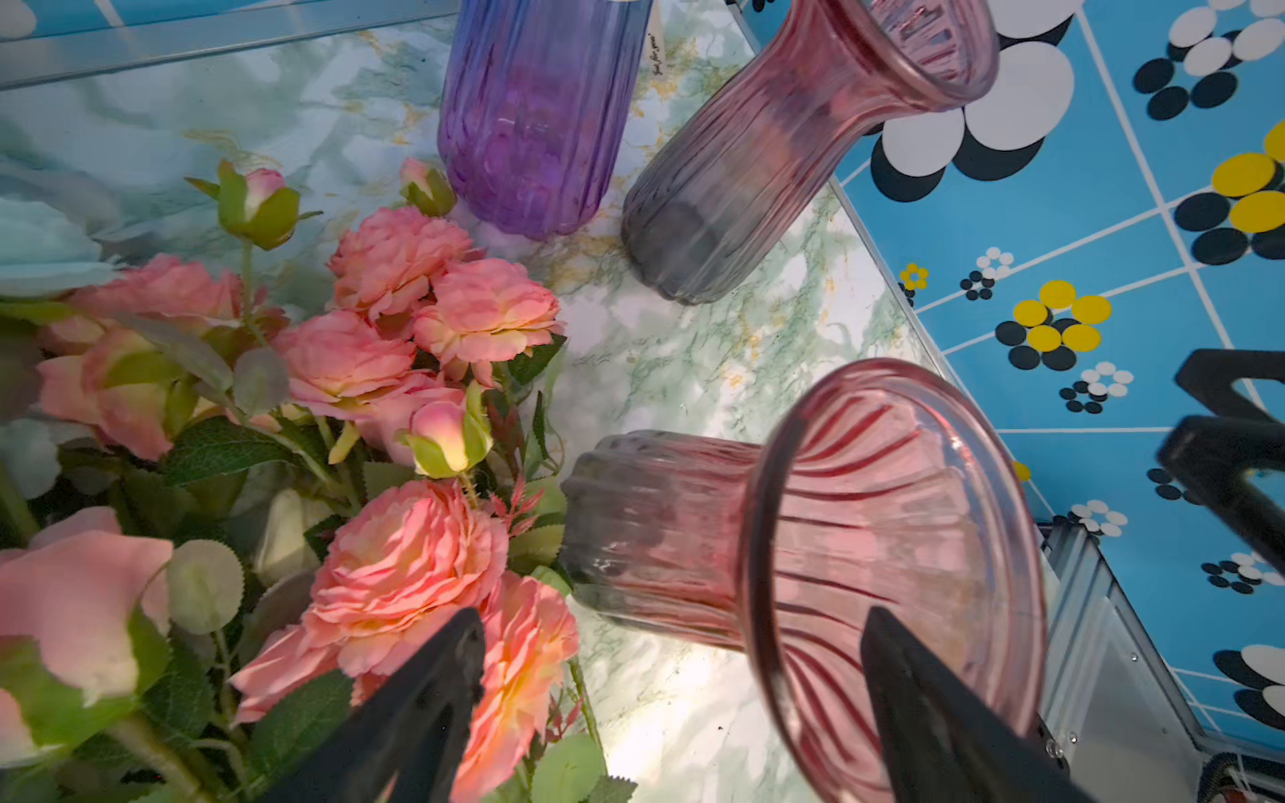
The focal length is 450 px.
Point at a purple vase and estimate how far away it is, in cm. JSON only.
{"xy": [542, 71], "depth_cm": 20.4}
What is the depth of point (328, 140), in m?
0.272
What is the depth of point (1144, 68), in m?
0.337
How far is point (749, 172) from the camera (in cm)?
24.7
